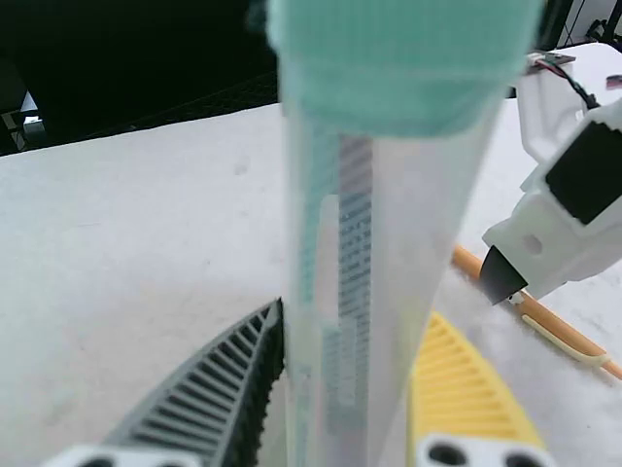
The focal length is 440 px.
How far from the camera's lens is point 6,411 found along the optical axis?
0.244 metres

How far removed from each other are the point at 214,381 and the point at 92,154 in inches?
16.26

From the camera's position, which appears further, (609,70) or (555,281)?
(609,70)

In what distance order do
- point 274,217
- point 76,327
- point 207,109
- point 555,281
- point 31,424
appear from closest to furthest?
point 555,281, point 31,424, point 76,327, point 274,217, point 207,109

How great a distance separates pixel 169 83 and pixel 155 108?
4.9 cm

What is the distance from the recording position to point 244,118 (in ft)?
1.609

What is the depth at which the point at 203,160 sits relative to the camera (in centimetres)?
43.0

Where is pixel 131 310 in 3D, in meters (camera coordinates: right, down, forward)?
(-0.120, 0.051, 0.296)

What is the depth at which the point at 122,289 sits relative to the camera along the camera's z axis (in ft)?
1.016

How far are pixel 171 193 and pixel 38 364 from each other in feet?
0.577

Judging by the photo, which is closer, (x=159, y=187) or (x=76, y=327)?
(x=76, y=327)

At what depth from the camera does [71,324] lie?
0.289 meters

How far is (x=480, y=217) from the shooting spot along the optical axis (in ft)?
1.177

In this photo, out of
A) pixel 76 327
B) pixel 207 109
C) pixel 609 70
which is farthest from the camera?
pixel 207 109

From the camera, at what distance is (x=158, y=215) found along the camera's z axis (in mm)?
369

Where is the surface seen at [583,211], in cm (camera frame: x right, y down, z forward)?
(10.3, -0.9, 16.7)

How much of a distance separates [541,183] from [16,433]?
288 mm

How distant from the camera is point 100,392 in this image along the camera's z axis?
25.2 centimetres

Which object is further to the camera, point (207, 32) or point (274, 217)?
point (207, 32)

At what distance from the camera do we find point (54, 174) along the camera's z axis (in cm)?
41.7

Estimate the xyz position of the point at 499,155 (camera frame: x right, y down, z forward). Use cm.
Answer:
(18.4, -7.7, 42.8)

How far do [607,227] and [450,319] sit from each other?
0.135 metres

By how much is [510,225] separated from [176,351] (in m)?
0.202
